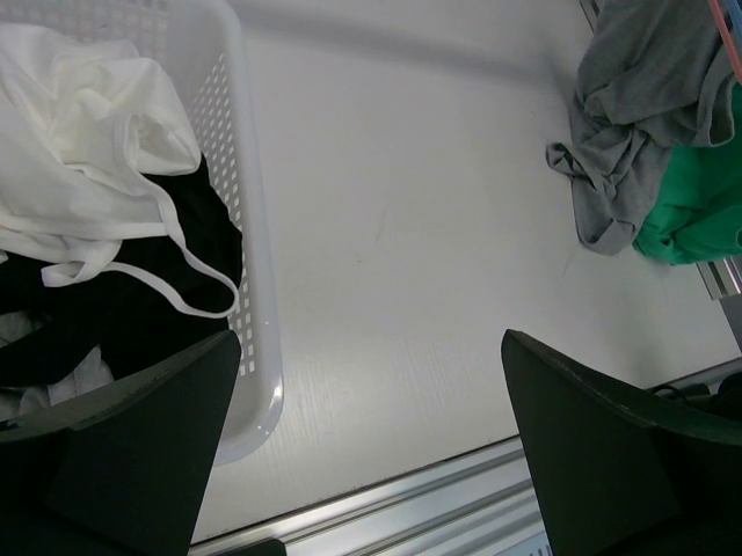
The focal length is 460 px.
**Question:** Starting from the centre of the picture, which direction leads toward the white garment @ (94, 118), left or right?
**Answer:** left

**Question:** Someone sees this photo reflected in a mirror. Which half, right or left, should they look at to find the part of the white basket @ (191, 35)?
**Answer:** right

